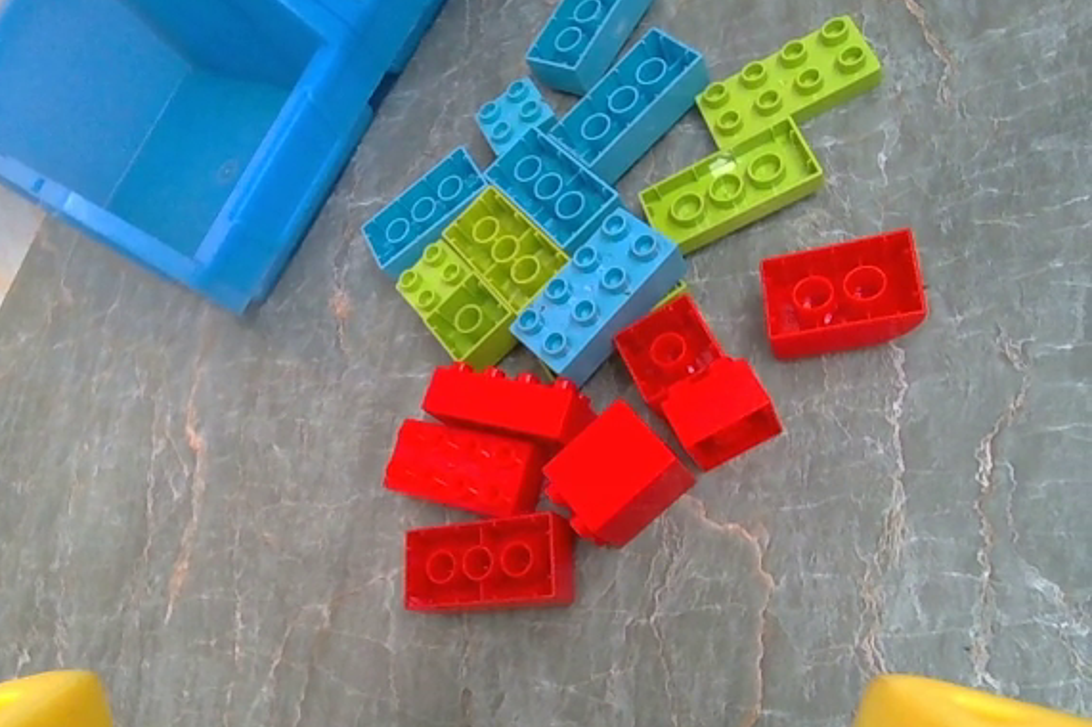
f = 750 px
The estimated length of the light blue studded brick seen at (630, 264) is 62 mm.
The light blue studded brick seen at (630, 264) is roughly 33 mm across.
The z-distance from the camera to the light blue studded brick seen at (630, 264) is 279 mm.
The range from the camera to the red lego seen at (851, 293) is 254 mm.
